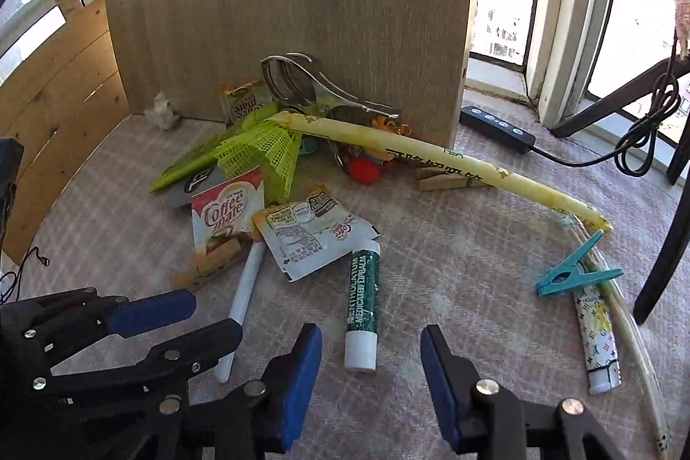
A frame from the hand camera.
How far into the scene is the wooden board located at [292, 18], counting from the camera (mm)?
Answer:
152
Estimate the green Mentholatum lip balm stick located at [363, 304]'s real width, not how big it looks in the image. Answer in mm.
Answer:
15
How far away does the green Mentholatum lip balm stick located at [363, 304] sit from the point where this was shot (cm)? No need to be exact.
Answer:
14
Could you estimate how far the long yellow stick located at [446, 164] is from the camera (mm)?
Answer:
161
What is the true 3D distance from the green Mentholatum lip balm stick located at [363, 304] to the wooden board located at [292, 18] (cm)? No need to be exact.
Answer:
19
